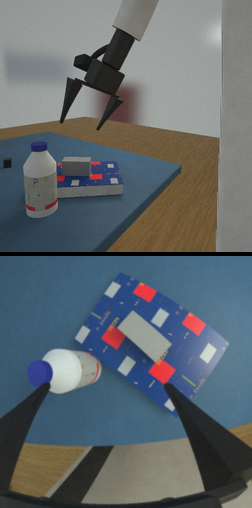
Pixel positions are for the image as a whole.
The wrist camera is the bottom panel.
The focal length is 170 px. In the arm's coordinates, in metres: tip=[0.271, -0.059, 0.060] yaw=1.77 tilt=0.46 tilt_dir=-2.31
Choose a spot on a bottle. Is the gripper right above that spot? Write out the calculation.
Bottle: at (64, 370)
Going straight down, the gripper lands at: (131, 373)
Offset right in the image ≈ -0.071 m
Offset up in the image ≈ 0.008 m
Image right, in the arm's axes = (cos(yaw), sin(yaw)) = (cos(1.77), sin(1.77)) = (-0.198, 0.980)
Image up, in the arm's axes = (-sin(yaw), cos(yaw)) = (-0.980, -0.198)
Move = offset right × image right + offset up × image up = -0.071 × (-0.198, 0.980) + 0.008 × (-0.980, -0.198) = (0.006, -0.071) m
New position = tip + move = (0.271, -0.059) + (0.006, -0.071) = (0.277, -0.130) m
Length of the move = √(0.006² + (-0.071)²) = 0.071 m
Lined up (within 0.02 m)? 0.071 ≥ 0.02, so no
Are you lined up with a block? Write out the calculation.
Block: at (144, 336)
Going straight down, the gripper lands at: (131, 373)
Offset right in the image ≈ 0.023 m
Offset up in the image ≈ 0.053 m
Image right, in the arm's axes = (cos(yaw), sin(yaw)) = (cos(1.77), sin(1.77)) = (-0.198, 0.980)
Image up, in the arm's axes = (-sin(yaw), cos(yaw)) = (-0.980, -0.198)
Move = offset right × image right + offset up × image up = 0.023 × (-0.198, 0.980) + 0.053 × (-0.980, -0.198) = (-0.056, 0.012) m
New position = tip + move = (0.271, -0.059) + (-0.056, 0.012) = (0.215, -0.047) m
Length of the move = √((-0.056)² + 0.012²) = 0.057 m
Lined up (within 0.02 m)? 0.057 ≥ 0.02, so no
